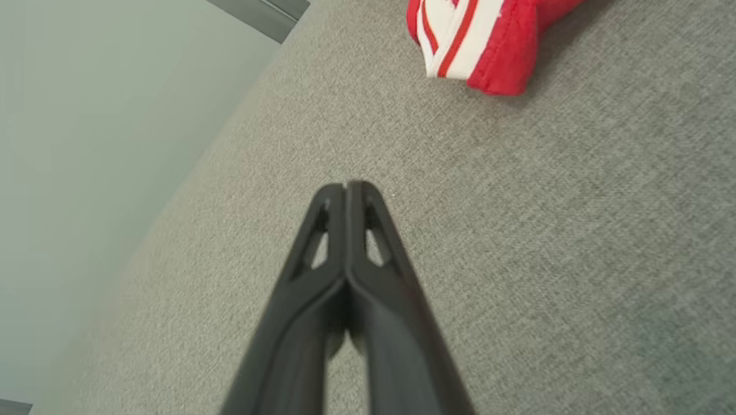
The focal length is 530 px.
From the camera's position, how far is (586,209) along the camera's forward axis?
0.162 m

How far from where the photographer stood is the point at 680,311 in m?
0.139

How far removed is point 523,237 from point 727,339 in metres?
0.058

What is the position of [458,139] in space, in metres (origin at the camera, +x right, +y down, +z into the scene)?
(0.034, -0.026, 0.204)

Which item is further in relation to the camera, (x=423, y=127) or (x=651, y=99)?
(x=423, y=127)

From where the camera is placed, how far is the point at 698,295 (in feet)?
0.450

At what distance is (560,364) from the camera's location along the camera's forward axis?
0.512 feet

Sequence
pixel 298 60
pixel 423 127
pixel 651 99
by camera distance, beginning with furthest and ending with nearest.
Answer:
1. pixel 298 60
2. pixel 423 127
3. pixel 651 99

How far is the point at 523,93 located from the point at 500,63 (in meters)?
0.017

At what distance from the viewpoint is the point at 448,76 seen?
0.622 feet

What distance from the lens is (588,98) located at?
0.171 metres

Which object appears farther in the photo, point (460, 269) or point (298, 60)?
point (298, 60)

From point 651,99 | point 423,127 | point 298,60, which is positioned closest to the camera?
point 651,99

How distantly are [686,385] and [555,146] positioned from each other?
0.244 feet

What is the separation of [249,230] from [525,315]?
0.579ft

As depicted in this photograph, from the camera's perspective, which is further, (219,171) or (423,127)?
(219,171)

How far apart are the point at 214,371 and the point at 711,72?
0.249m

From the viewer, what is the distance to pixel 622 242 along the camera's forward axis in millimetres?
153

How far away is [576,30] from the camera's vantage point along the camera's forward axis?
0.181 meters

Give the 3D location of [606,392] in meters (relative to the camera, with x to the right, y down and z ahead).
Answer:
(0.061, 0.047, 0.146)

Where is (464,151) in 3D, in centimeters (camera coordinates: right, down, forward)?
(3.6, -2.1, 20.0)

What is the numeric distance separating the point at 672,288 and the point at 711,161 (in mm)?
34

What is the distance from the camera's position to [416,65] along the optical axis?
9.26 inches
